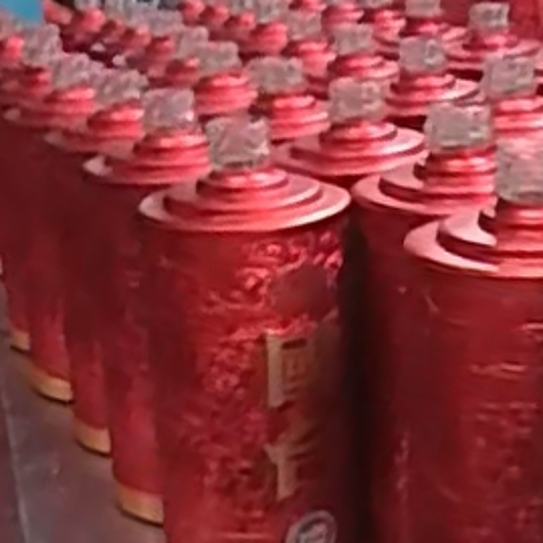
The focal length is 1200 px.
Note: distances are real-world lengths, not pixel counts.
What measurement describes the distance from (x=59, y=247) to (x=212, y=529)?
0.237m

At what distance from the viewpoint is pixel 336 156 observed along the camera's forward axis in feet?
1.827

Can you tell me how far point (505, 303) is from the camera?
14.72 inches

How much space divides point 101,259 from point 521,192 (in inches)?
9.43

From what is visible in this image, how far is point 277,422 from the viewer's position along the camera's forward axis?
0.465 metres

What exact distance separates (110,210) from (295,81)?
15.7 cm

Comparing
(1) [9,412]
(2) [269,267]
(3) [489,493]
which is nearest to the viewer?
(3) [489,493]

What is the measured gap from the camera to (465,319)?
0.382 m

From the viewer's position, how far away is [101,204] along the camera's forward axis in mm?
555

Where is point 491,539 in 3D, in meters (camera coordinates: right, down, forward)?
(0.073, 0.089, 0.396)

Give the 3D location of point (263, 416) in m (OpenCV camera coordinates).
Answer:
(-0.003, 0.056, 0.464)

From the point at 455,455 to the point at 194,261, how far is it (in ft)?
0.406

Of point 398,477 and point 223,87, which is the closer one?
point 398,477

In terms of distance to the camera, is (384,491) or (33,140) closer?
(384,491)

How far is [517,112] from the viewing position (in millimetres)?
622

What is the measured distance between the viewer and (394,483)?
1.646 ft

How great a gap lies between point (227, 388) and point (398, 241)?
0.086 m

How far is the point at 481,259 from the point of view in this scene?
0.388 metres

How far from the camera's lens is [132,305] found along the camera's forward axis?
56.2 centimetres

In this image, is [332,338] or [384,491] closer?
[332,338]

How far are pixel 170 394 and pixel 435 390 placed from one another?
11.9 cm

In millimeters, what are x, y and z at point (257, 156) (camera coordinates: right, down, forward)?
(-6, -45, 472)

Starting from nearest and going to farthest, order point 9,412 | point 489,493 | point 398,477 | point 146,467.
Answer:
point 489,493 → point 398,477 → point 146,467 → point 9,412
